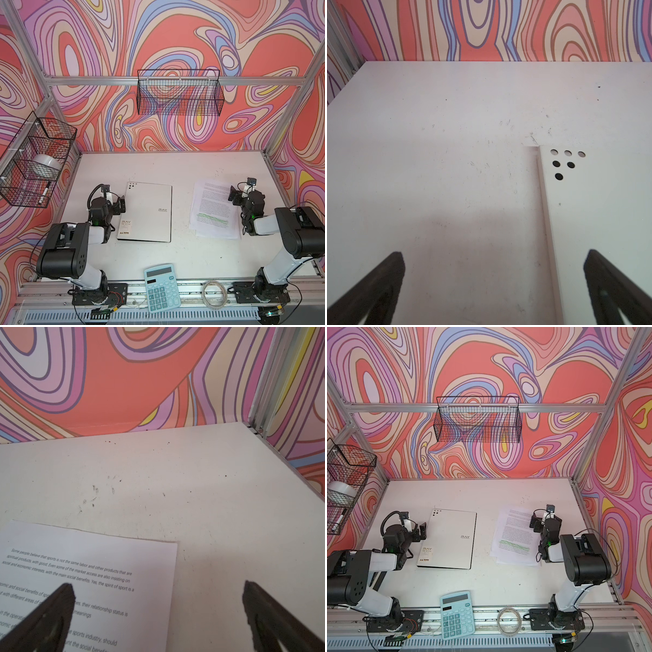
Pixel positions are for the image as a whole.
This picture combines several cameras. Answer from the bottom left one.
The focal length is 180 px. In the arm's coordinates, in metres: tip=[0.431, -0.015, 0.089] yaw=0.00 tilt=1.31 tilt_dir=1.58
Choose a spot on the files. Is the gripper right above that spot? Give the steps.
Files: pixel (102, 561)
Going straight down, the gripper lands at: (158, 632)
Offset right in the image ≈ -0.057 m
Offset up in the image ≈ 0.058 m
Image right, in the arm's axes = (cos(yaw), sin(yaw)) = (cos(0.00), sin(0.00)) = (1.000, 0.000)
Image up, in the arm's axes = (-sin(yaw), cos(yaw)) = (0.000, 1.000)
Move = offset right × image right + offset up × image up = -0.057 × (1.000, 0.000) + 0.058 × (0.000, 1.000) = (-0.057, 0.058) m
Goal = tip + move = (0.431, -0.015) + (-0.057, 0.058) = (0.374, 0.043) m
Length of the move = √((-0.057)² + 0.058²) = 0.081 m
Lined up (within 0.02 m)? 0.081 ≥ 0.02, so no
